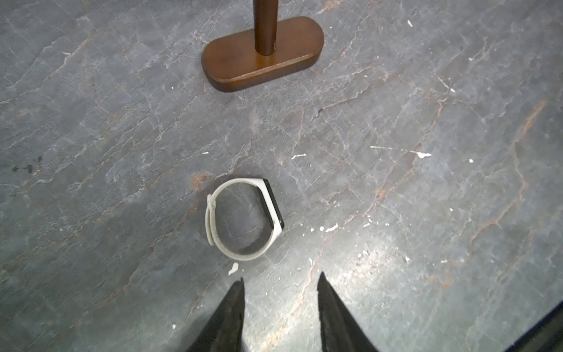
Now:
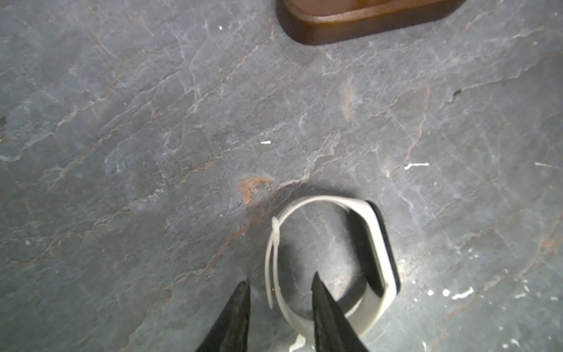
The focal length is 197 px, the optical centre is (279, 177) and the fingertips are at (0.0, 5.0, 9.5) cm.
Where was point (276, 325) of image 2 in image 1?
[219, 260]
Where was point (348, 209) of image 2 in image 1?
[255, 185]
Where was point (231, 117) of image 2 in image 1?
[182, 140]
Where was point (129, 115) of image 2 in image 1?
[119, 146]
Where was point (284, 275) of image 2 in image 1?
[221, 230]
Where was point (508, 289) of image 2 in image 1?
[359, 222]
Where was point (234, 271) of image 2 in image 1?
[191, 231]
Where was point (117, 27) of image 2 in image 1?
[107, 94]
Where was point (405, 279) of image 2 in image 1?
[296, 223]
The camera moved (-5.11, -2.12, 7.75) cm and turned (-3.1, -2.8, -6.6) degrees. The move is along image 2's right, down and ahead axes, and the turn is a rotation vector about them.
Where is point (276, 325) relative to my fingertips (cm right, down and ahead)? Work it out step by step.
Same point in image 1: (219, 260)
Lens distortion: small
Without the rotation = (219, 260) rotated by (3.1, 2.8, 6.6) degrees = (222, 240)
Disparity in y = 240 - 325 = -85 px
Pixels from centre = 240 - 177 = 63 px
Depth = (focal length · move down - pixels from centre · move ahead) / disparity = (197 · (-2.12) - 63 · 7.75) / (-85) = (-417.64 - 488.25) / (-85) = -905.89 / (-85) = 10.7 cm
Right of the camera ≈ -0.2 cm
Down from the camera ≈ 7.5 cm
Offset = (right, down, depth) - fingertips = (-0.2, 7.5, 10.7) - (0.0, 5.0, 9.5) = (-0.2, 2.5, 1.2) cm
Is that point where the fingertips would close? no
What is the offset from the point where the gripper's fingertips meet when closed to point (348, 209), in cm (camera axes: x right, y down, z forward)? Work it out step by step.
Same point in image 1: (255, 185)
Lens distortion: small
Without the rotation = (255, 185) rotated by (3.1, 2.8, 6.6) degrees = (265, 172)
Disparity in x = 265 - 348 = -83 px
Pixels from centre = 265 - 279 = -14 px
Depth = (focal length · move right - pixels from centre · move ahead) / disparity = (197 · (-5.11) - (-14) · 7.75) / (-83) = (-1006.67 - (-108.5)) / (-83) = -898.17 / (-83) = 10.8 cm
Right of the camera ≈ 3.8 cm
Down from the camera ≈ 1.6 cm
Offset = (right, down, depth) - fingertips = (3.8, 1.6, 10.8) - (0.0, 5.0, 9.5) = (3.8, -3.4, 1.3) cm
Is that point where the fingertips would close? no
